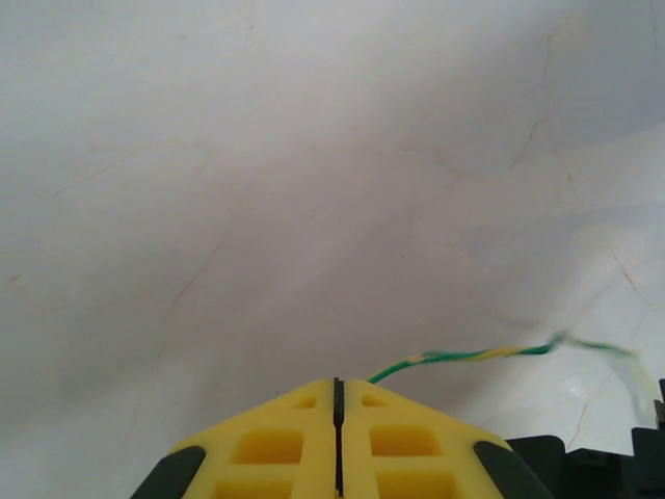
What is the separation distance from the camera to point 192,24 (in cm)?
14.3

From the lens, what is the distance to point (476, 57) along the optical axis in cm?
19.8

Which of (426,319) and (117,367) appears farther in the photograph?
(426,319)

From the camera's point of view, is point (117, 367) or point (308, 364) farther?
point (308, 364)

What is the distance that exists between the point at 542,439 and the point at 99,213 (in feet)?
0.533

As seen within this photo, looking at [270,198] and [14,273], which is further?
[270,198]

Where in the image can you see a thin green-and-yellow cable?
[468,357]

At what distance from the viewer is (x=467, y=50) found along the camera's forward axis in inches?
7.72

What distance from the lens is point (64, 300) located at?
0.123 m

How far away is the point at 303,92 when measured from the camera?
0.159m

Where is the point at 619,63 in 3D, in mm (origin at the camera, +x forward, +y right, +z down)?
(247, 175, -113)

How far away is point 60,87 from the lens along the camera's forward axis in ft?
0.411

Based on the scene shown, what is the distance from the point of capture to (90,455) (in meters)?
0.123

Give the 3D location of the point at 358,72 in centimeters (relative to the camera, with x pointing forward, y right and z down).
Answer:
(17.0, 1.1, -7.4)

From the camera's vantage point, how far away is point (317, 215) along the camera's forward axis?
15.9cm

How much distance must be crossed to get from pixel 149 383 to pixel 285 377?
0.151 feet

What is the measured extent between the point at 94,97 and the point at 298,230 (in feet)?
0.262

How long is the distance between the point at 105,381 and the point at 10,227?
5.3cm
